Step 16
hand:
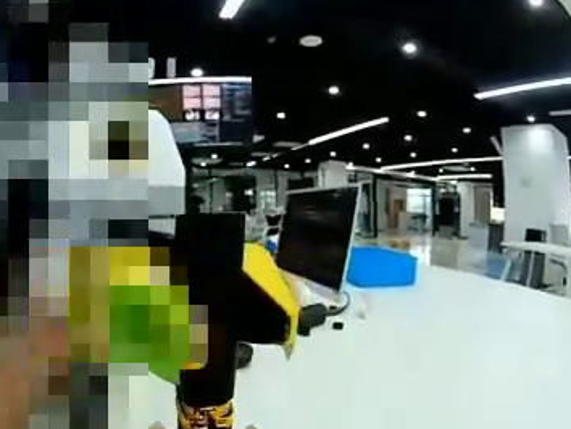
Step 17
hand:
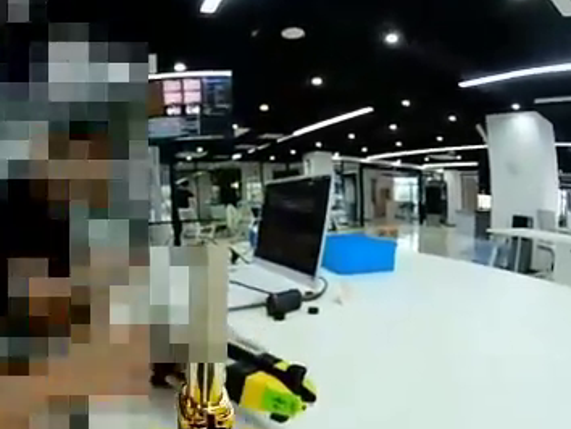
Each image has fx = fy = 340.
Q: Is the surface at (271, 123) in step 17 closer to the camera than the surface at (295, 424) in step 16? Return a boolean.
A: false
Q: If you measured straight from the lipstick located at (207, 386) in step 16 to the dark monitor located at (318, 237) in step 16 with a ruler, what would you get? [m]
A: 0.71 metres
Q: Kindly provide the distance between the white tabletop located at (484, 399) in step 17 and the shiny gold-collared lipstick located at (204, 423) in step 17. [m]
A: 0.37 metres
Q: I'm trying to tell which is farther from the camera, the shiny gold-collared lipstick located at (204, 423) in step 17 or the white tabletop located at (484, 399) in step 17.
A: the white tabletop
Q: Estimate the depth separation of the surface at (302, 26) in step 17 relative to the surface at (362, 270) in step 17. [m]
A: 2.28 metres
